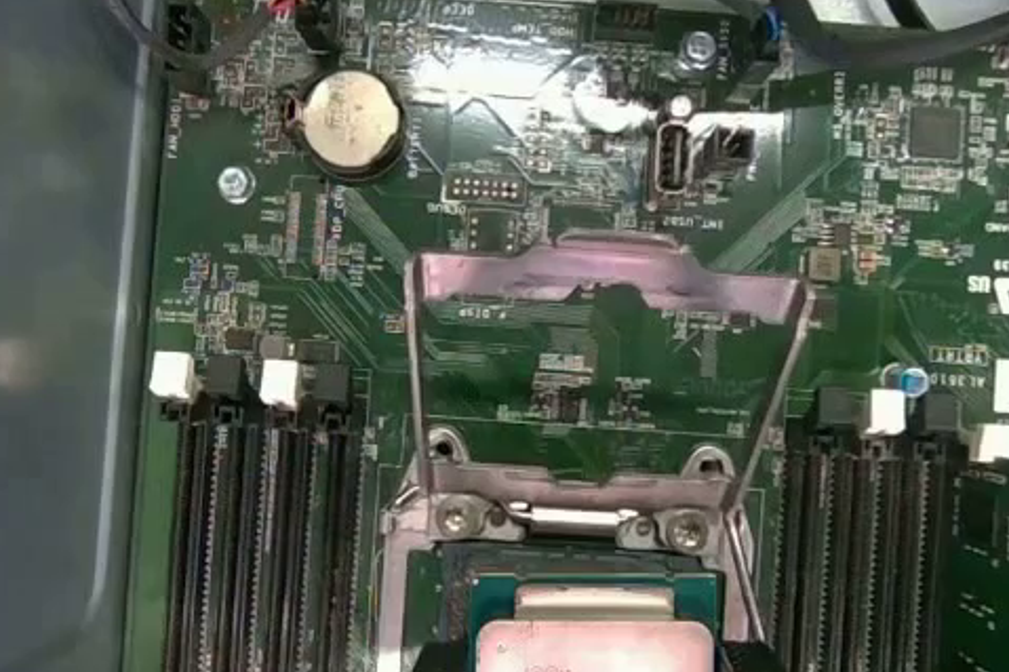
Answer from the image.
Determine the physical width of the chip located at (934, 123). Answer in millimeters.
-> 11 mm
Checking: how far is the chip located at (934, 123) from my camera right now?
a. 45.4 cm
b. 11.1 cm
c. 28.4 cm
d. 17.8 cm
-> d. 17.8 cm
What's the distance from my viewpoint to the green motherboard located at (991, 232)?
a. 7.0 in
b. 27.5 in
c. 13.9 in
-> a. 7.0 in
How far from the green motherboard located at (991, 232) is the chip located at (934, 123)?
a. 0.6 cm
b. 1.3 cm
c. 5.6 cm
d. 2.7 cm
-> d. 2.7 cm
